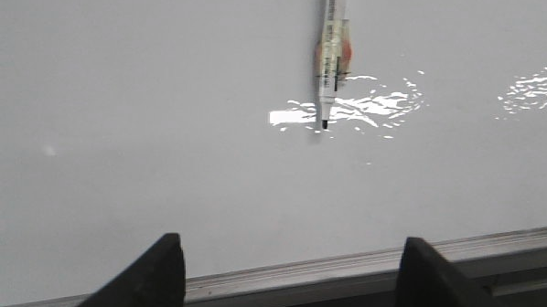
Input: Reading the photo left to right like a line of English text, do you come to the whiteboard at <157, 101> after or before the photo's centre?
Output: before
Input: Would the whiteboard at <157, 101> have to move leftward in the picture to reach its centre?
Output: no
